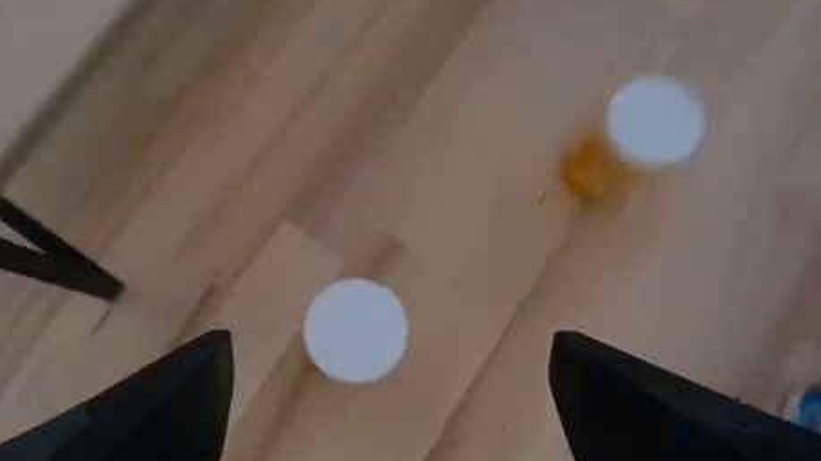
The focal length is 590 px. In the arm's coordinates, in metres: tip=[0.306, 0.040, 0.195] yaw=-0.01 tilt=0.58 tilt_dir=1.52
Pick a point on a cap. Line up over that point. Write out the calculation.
Cap: at (357, 328)
Where the gripper would land: (363, 383)
Offset right in the image ≈ -0.003 m
Offset up in the image ≈ 0.023 m
Image right, in the arm's axes = (cos(yaw), sin(yaw)) = (cos(-0.01), sin(-0.01)) = (1.000, -0.010)
Image up, in the arm's axes = (-sin(yaw), cos(yaw)) = (0.010, 1.000)
Move = offset right * image right + offset up * image up = -0.003 * (1.000, -0.010) + 0.023 * (0.010, 1.000) = (-0.003, 0.023) m
Goal = tip + move = (0.306, 0.040) + (-0.003, 0.023) = (0.303, 0.063) m
Length of the move = sqrt((-0.003)^2 + 0.023^2) = 0.023 m
Lined up before moving (within 0.02 m)? 0.023 >= 0.02, so no
